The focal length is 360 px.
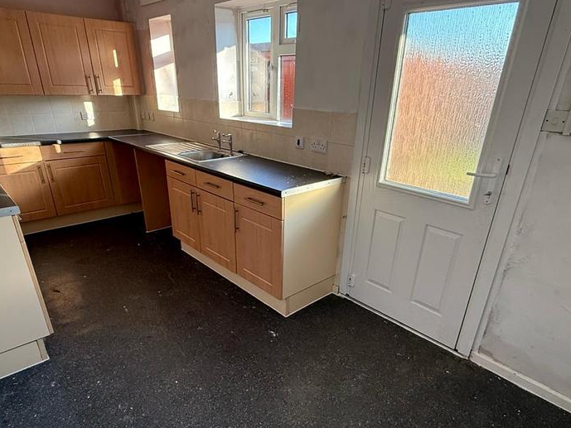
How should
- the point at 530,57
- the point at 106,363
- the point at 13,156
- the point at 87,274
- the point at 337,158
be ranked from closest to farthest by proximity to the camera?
the point at 530,57
the point at 106,363
the point at 337,158
the point at 87,274
the point at 13,156

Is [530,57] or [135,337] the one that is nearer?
[530,57]

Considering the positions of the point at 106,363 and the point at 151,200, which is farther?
the point at 151,200

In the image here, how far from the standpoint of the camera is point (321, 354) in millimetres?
1949

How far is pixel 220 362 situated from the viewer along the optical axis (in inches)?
74.0

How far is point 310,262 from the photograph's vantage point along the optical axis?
2315 mm

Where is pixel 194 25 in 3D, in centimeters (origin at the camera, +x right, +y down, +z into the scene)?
(-77, -157, 324)

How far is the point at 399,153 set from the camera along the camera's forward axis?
206 centimetres

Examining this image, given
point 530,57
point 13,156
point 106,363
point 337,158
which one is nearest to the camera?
point 530,57

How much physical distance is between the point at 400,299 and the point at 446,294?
0.30 metres

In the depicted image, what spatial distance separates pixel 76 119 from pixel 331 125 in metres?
3.14

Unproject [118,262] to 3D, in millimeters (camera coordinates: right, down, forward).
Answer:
(-1404, 428, 2986)

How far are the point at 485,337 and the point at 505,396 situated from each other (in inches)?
11.9

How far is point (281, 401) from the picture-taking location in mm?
1622

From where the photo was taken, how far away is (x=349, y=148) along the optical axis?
2.25 meters

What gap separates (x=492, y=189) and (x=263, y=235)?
4.10 feet

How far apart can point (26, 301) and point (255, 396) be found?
1.23 metres

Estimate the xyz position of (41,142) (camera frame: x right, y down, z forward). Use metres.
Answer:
(-2.24, -0.63, 3.40)

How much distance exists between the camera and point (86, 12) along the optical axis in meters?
4.00

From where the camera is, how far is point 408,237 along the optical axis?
2.07m

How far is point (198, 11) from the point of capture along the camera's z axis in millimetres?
3171

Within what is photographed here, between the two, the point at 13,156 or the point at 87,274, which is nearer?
the point at 87,274

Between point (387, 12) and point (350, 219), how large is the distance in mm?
1146
